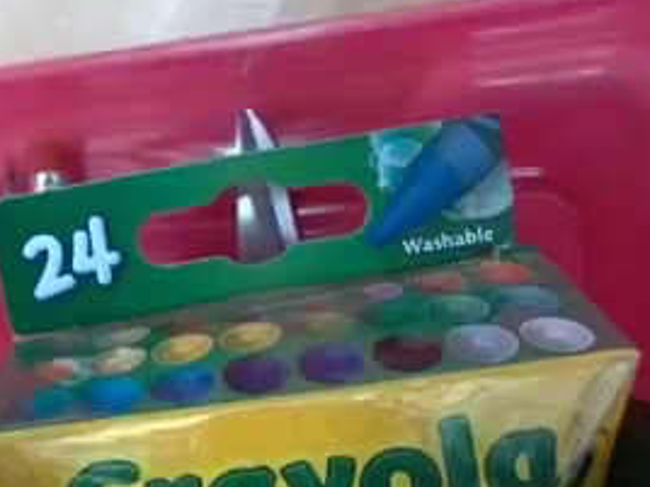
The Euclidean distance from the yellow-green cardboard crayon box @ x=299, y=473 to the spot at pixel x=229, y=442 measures 0.8cm.
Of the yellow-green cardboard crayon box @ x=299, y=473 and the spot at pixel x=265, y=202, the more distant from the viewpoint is the spot at pixel x=265, y=202.
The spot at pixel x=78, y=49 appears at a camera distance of 14.1cm.
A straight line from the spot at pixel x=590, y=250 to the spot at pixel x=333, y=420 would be 7.0cm long.
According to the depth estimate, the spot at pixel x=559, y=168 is 13.4cm from the camera.
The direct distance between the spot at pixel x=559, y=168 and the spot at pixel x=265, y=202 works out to 5.5cm.
